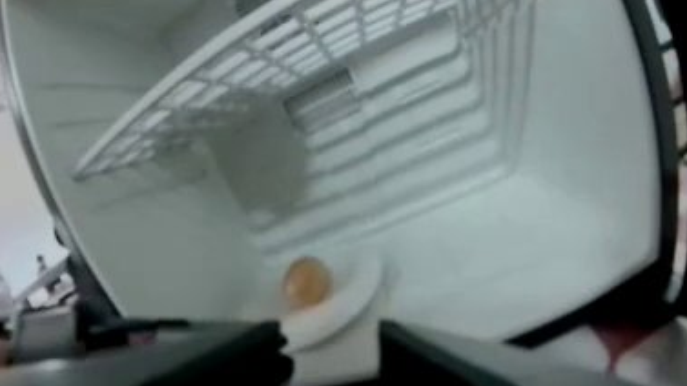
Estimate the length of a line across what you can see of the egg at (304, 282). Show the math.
Actual span ≈ 4.5 cm
Opposite edges: (283, 292), (328, 272)
Span in the image = sqrt((328 - 283)^2 + (292 - 272)^2) = 49 px
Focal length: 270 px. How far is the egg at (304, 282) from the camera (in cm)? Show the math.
Distance = focal length * actual span / span in the image = 270 * 4.5 / 49 = 24.8 cm
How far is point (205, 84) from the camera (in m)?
0.165
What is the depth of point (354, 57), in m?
0.293
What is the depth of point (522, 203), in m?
0.221
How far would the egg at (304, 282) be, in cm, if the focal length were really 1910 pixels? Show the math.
Distance = focal length * actual span / span in the image = 1910 * 4.5 / 49 = 175.4 cm
